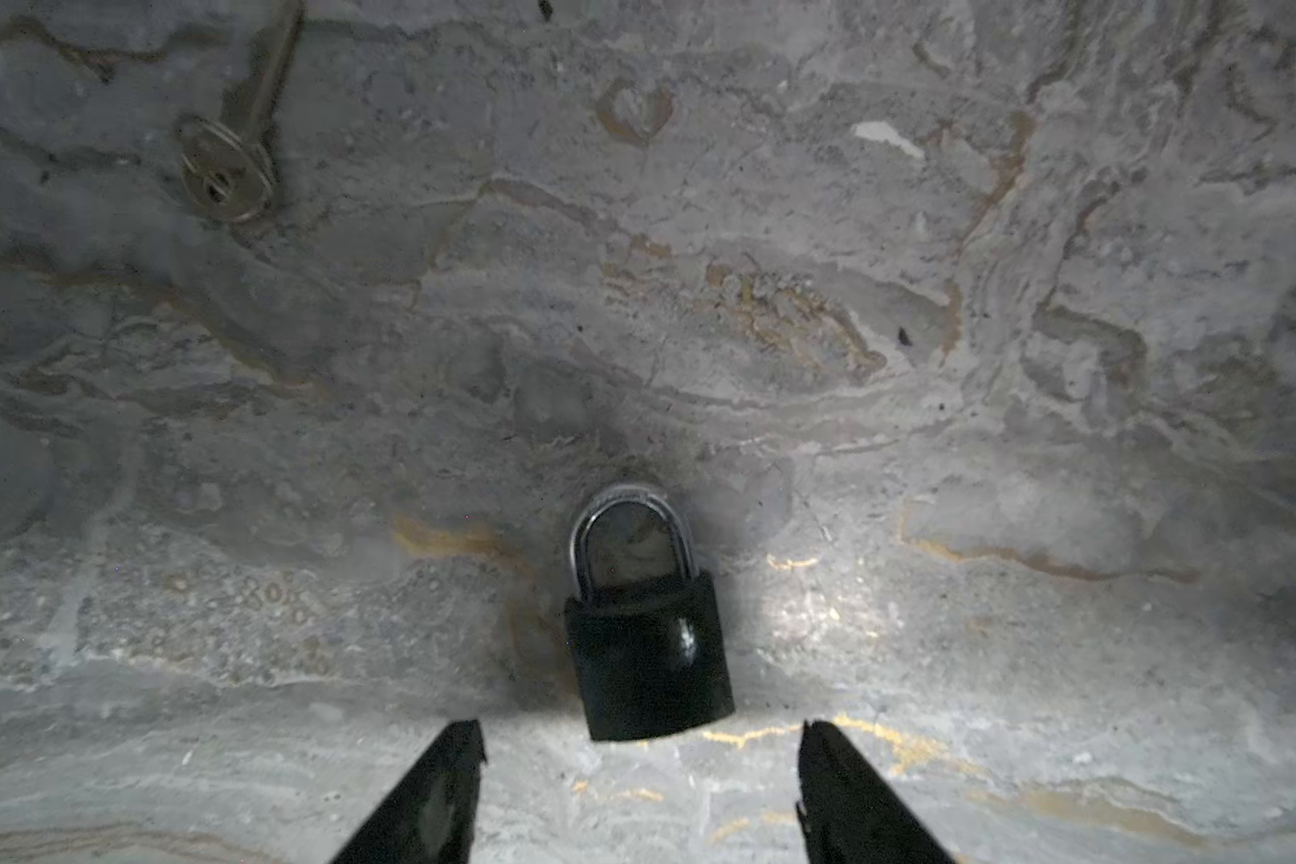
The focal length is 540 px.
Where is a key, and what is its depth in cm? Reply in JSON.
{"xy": [225, 158], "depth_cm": 10.5}
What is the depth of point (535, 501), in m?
0.118
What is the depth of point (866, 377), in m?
0.114
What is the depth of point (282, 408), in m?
0.115
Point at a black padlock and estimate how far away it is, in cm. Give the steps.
Pixel: (642, 630)
Edges: (566, 623), (714, 597)
Span in pixels = √((714 − 566)² + (623 − 597)²) = 150 px
True span ≈ 3.1 cm
Depth = focal length × true span / span in pixels = 540 × 3.1 / 150 = 11.2 cm
